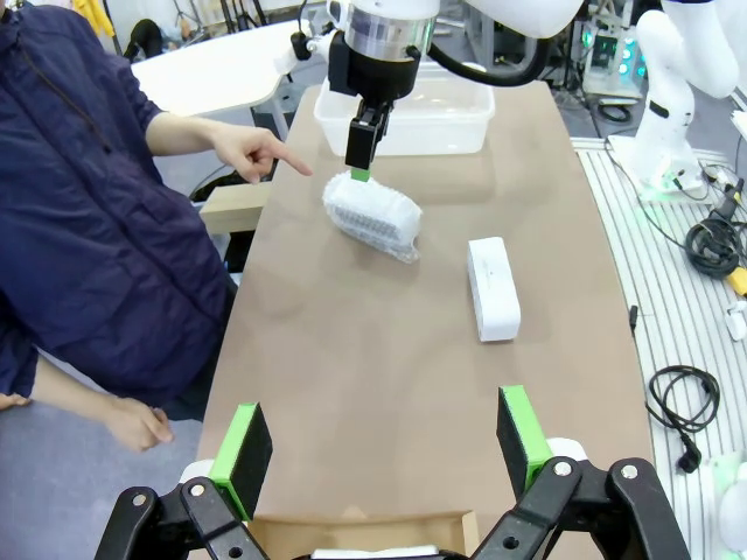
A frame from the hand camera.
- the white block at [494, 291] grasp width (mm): 54
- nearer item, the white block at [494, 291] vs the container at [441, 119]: white block
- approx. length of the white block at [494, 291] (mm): 138
